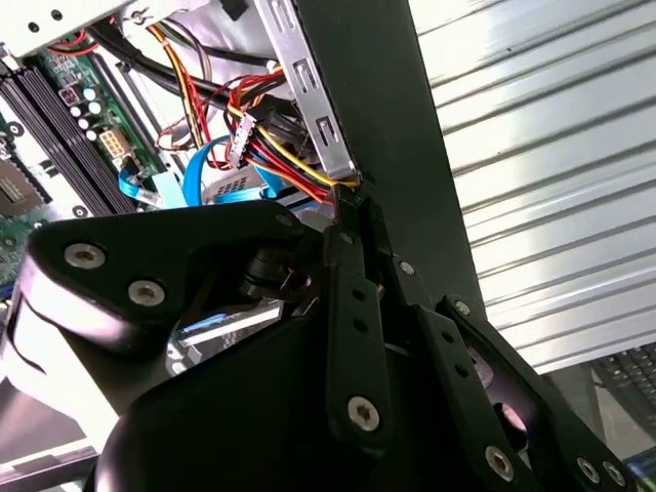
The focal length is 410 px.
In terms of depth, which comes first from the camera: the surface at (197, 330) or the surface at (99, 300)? The surface at (99, 300).
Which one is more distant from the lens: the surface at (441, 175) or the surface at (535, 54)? The surface at (535, 54).
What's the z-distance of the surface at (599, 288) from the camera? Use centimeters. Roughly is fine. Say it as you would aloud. Forty-two centimetres.
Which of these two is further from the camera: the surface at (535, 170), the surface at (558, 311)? The surface at (558, 311).
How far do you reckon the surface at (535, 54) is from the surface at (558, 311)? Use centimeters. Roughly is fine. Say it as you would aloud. Twenty-seven centimetres.
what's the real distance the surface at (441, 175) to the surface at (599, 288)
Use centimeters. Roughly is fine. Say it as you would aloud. Thirty-six centimetres.
